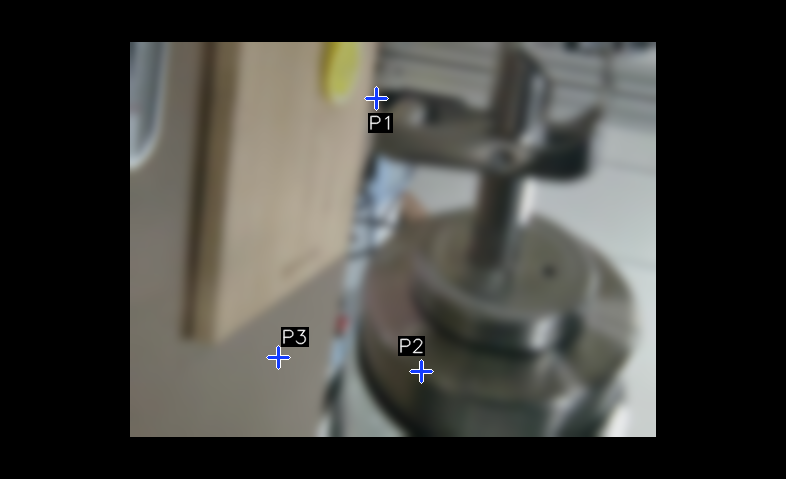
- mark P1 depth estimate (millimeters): 556
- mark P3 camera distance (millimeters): 483
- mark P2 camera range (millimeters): 153
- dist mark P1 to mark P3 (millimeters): 289
